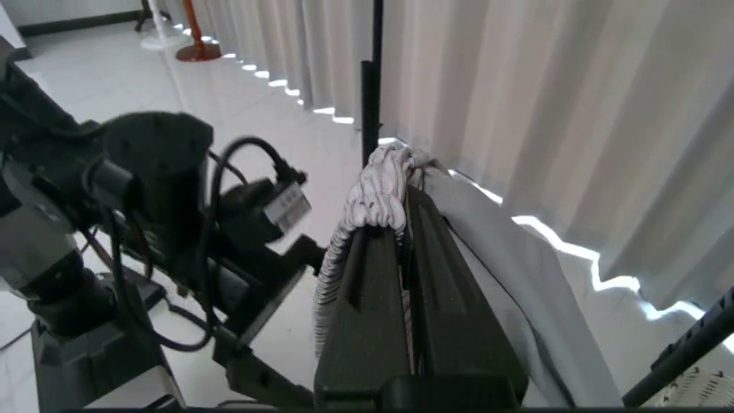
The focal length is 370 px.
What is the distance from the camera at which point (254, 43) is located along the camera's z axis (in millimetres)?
2583

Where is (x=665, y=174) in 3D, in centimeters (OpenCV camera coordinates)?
(84.2, -8.9, 102.4)

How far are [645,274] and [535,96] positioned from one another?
27.16 inches

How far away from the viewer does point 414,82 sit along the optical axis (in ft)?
5.556

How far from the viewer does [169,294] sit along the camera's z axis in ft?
4.075

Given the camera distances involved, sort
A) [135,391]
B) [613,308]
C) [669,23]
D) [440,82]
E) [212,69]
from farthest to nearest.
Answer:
[212,69], [440,82], [613,308], [669,23], [135,391]

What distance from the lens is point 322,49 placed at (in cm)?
205.3

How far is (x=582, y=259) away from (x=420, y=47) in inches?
41.69

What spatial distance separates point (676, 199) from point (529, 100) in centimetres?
53.4

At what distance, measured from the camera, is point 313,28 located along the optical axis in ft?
6.530

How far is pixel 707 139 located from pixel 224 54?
10.294ft

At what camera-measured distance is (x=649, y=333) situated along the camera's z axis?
3.680ft

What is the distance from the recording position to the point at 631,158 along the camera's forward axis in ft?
3.679

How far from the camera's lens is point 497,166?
5.025 feet

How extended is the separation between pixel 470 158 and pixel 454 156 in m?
0.077

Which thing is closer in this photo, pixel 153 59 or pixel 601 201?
pixel 601 201

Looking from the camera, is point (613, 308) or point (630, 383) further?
point (613, 308)

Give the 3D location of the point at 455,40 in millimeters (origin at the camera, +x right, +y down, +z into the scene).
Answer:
(348, -630, 1404)

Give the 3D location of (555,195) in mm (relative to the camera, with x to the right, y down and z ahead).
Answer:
(714, -43, 1380)

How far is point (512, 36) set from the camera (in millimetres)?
1255

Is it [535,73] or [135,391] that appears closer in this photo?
[135,391]

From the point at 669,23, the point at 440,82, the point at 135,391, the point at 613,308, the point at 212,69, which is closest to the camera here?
the point at 135,391

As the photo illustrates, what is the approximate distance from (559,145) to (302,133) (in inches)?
50.85
